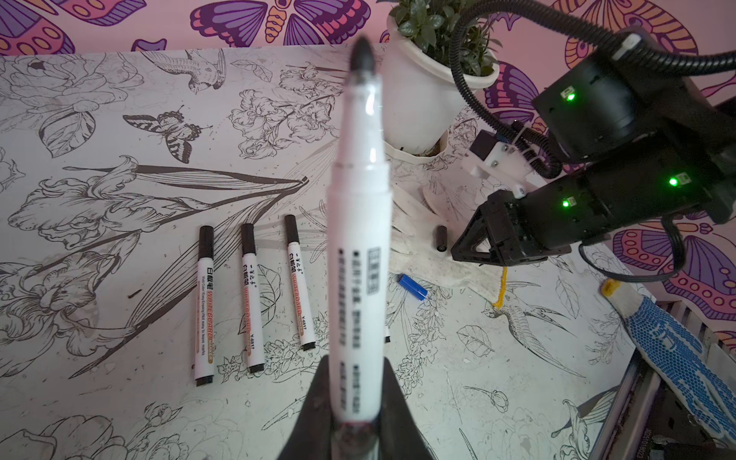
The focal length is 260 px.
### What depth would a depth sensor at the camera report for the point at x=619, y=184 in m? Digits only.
0.19

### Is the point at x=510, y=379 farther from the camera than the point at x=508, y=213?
Yes

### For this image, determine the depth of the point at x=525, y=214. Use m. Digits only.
0.25

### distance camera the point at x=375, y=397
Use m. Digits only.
0.06

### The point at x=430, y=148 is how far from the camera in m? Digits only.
0.44

